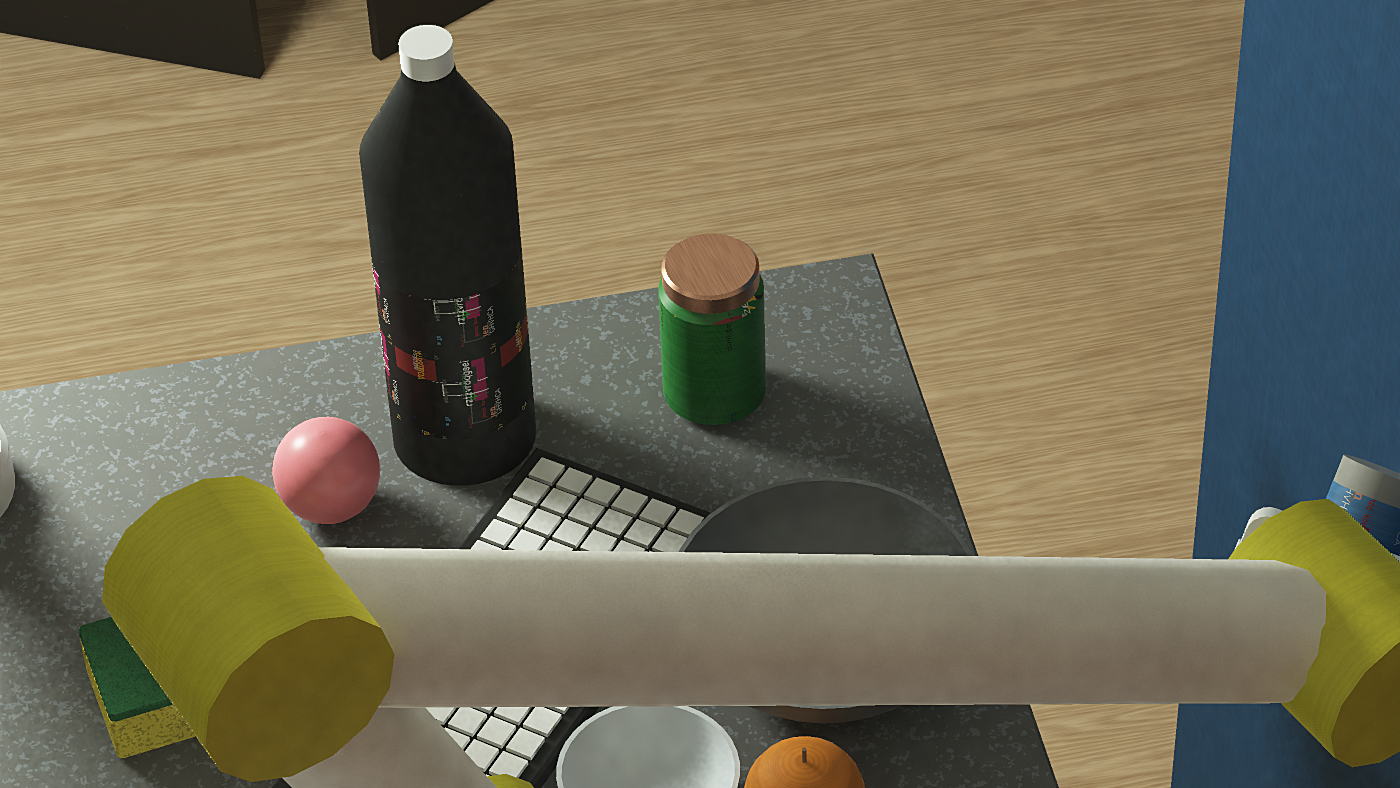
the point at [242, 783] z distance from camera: 2.2 m
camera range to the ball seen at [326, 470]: 2.3 m
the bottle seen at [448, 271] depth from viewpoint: 2.2 m
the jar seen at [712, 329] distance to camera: 2.3 m
